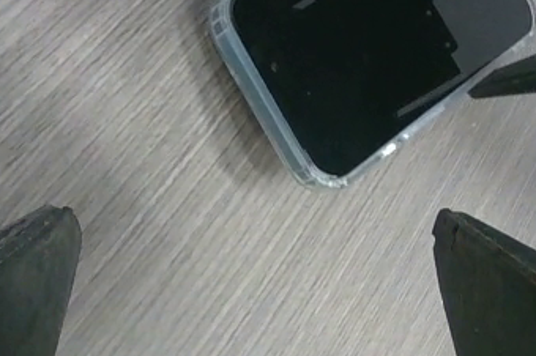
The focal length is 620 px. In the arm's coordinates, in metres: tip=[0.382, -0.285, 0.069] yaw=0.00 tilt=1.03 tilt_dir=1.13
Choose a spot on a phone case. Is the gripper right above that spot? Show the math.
Phone case: pixel (237, 57)
Going straight down, the gripper lands at: (156, 207)
Error right in the image ≈ 0.016 m
Error up in the image ≈ 0.045 m
Image right, in the arm's axes = (cos(yaw), sin(yaw)) = (cos(0.00), sin(0.00)) = (1.000, 0.000)
Image up, in the arm's axes = (-sin(yaw), cos(yaw)) = (0.000, 1.000)
Move = error right · image right + error up · image up = 0.016 · (1.000, 0.000) + 0.045 · (0.000, 1.000) = (0.016, 0.045) m
Target = tip + move = (0.382, -0.285) + (0.016, 0.045) = (0.398, -0.240) m
Distance to move = √(0.016² + 0.045²) = 0.048 m
Lined up (within 0.02 m)? 0.048 ≥ 0.02, so no
